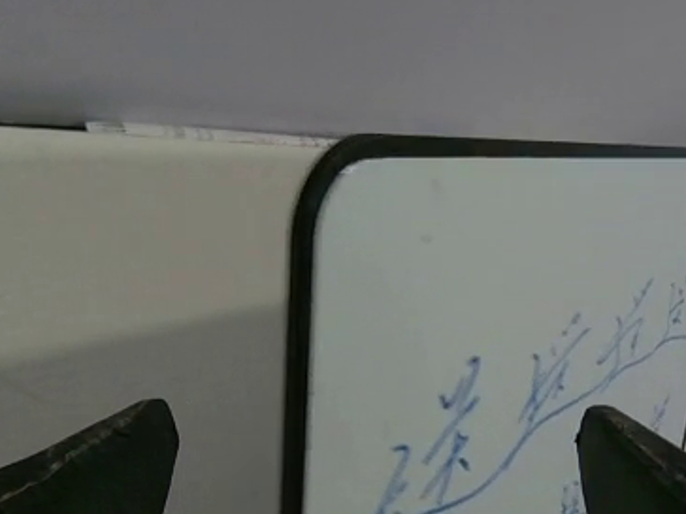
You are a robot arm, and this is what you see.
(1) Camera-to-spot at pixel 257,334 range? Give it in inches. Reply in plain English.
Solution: I'd estimate 15.8 inches.
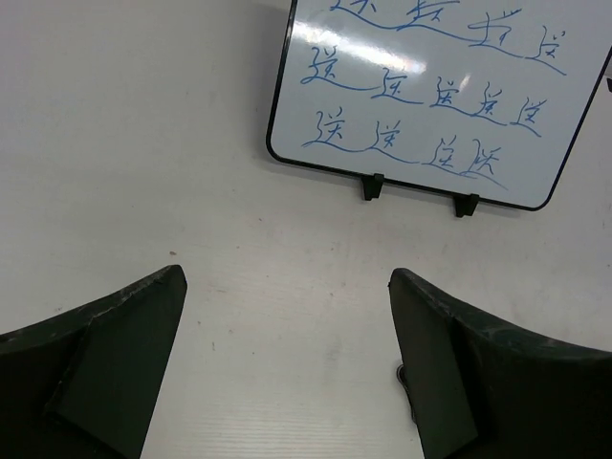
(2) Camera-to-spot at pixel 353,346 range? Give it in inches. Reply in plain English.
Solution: I'd estimate 17.3 inches.
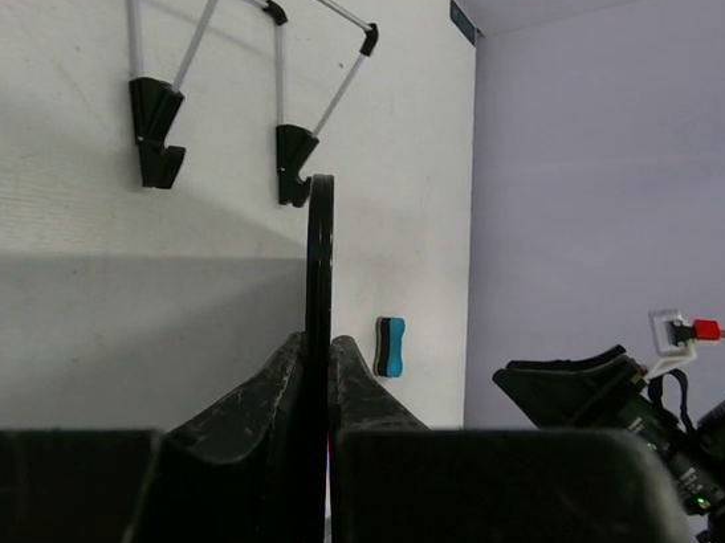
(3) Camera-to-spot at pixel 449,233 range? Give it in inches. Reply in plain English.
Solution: I'd estimate 31.8 inches.
